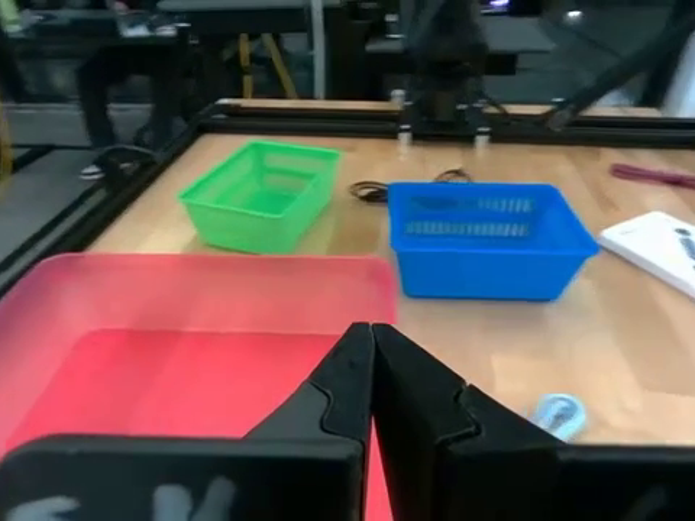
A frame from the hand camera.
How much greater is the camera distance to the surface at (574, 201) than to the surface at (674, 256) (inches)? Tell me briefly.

Around 4.5 in, I think.

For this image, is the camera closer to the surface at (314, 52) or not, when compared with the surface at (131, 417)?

no

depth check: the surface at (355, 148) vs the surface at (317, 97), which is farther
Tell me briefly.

The surface at (317, 97) is farther.

